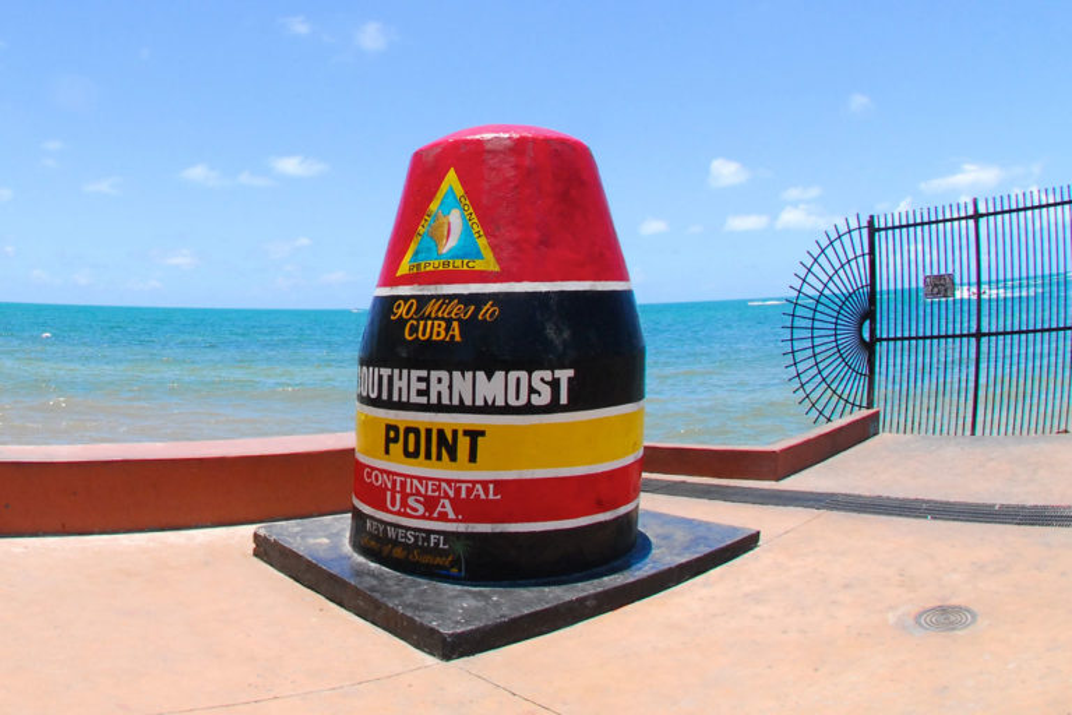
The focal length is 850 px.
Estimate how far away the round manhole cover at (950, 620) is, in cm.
406.6
